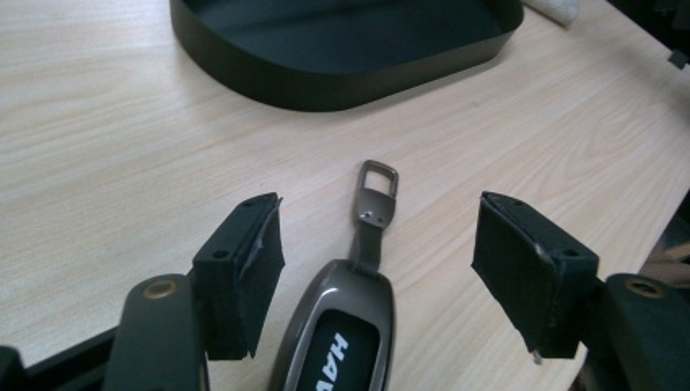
Input: Depth estimate for the surface at column 52, row 105, please.
Output: I'd say 16.0 centimeters.
Input: Checking: how far is the surface at column 272, row 62 from my camera right now?
Output: 17.4 centimeters, roughly.
Input: distance camera the surface at column 391, row 43
Output: Roughly 26.4 centimeters.
Input: Measured from the camera, is the surface at column 438, row 351 farther than the dark car key fob at column 342, row 326?
Output: Yes
Input: What's nearer the camera in this picture, the surface at column 158, row 150 or the surface at column 669, row 325?
Output: The surface at column 669, row 325 is closer to the camera.
Input: How far away from the viewer does the surface at column 347, row 219 sit?
Output: I'd estimate 17.5 centimeters.
Input: What's the straight distance from the dark car key fob at column 342, row 326 over to the surface at column 391, row 43?
Output: My estimate is 21.4 centimeters.
